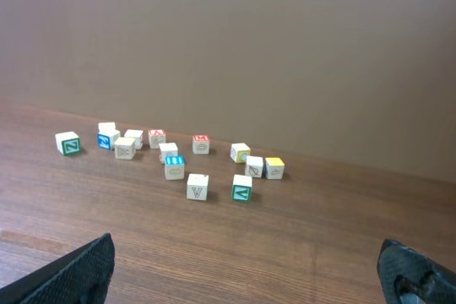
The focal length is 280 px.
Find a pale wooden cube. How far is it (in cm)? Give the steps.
Location: (124, 143)
Edges: (124, 138), (124, 159)
Apparent size = 159 - 138 = 21 px
True size ≈ 4.0 cm
Distance = focal length × true size / apparent size = 280 × 4.0 / 21 = 53.3 cm
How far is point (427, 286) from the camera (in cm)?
7.0
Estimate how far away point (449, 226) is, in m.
0.462
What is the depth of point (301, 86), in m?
0.578
